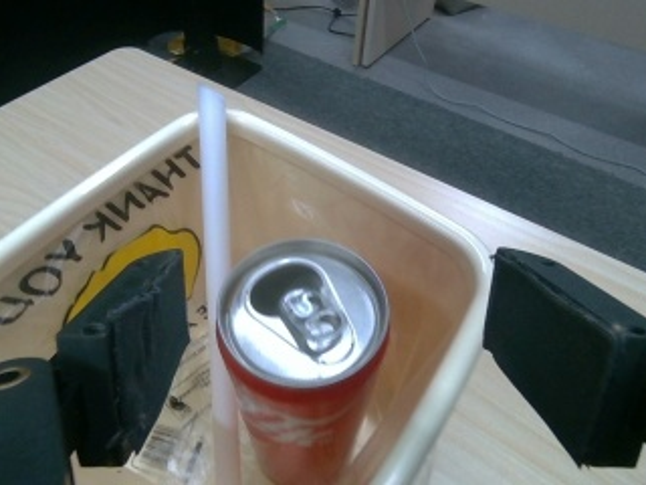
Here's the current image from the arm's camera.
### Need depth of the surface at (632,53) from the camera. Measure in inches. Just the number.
72.5

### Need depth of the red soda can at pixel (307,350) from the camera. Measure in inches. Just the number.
5.2

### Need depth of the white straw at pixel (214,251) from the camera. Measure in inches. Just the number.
7.7

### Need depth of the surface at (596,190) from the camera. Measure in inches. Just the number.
52.4

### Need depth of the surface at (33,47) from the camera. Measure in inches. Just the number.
38.1

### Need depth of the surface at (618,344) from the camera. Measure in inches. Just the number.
2.6

